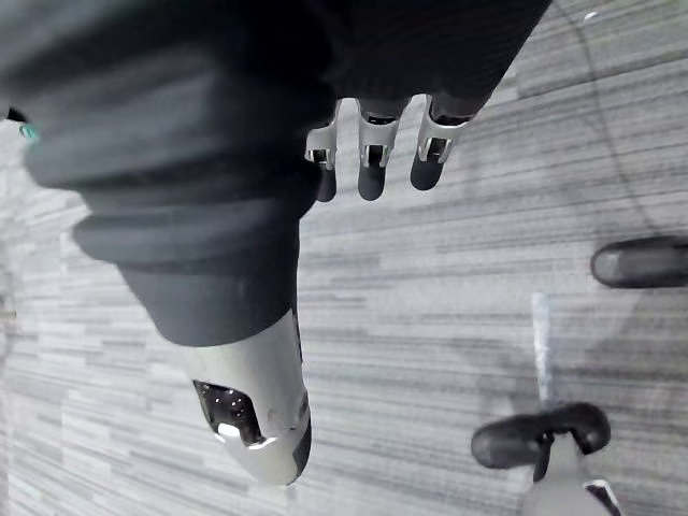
<question>For this image, determine the depth of point (x=106, y=486).</question>
<answer>100.1 cm</answer>
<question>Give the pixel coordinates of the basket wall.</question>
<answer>Basket wall not visible</answer>
<question>Checking: how far is the floor seen at (x=452, y=280) from my camera right now?</question>
<answer>57.7 cm</answer>
